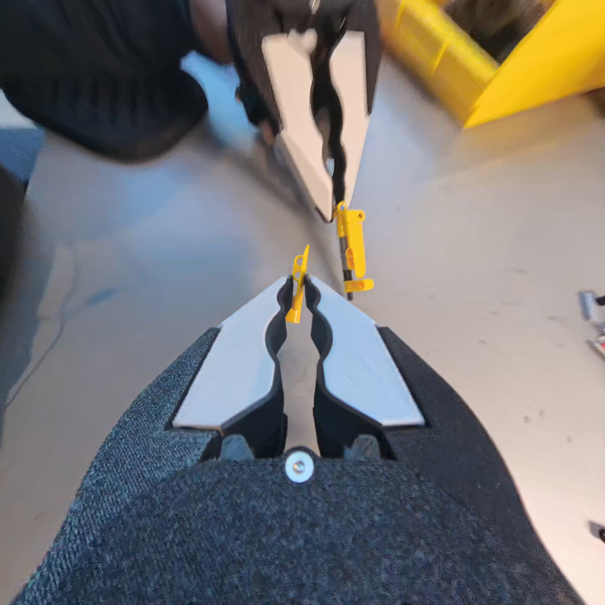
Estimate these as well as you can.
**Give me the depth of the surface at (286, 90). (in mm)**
144 millimetres

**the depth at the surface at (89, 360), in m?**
0.169 metres

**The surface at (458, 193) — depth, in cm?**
23.7 centimetres

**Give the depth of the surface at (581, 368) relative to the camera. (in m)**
0.183 metres

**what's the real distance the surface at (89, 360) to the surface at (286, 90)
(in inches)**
8.2 inches

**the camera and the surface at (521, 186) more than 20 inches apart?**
nope

